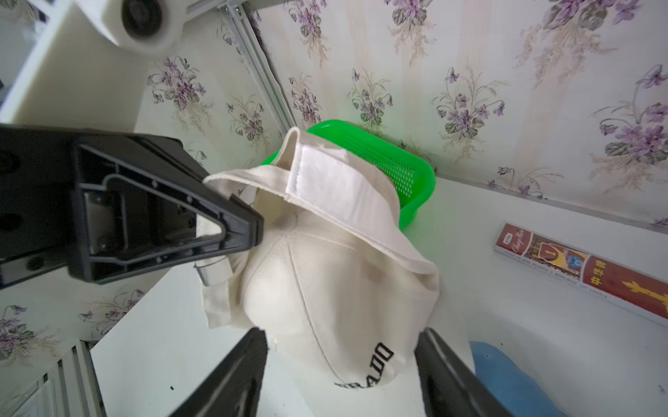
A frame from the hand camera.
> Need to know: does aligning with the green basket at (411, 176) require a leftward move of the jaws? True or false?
false
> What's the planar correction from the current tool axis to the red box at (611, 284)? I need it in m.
right: 0.366 m, then down: 0.138 m
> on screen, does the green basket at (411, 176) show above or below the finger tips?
above
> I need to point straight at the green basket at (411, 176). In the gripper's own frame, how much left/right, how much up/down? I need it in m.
right: 0.145 m, then down: 0.067 m
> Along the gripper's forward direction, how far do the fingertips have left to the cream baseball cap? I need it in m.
roughly 0.045 m
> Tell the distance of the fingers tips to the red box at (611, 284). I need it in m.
roughly 0.429 m
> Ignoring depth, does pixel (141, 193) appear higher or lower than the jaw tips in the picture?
higher
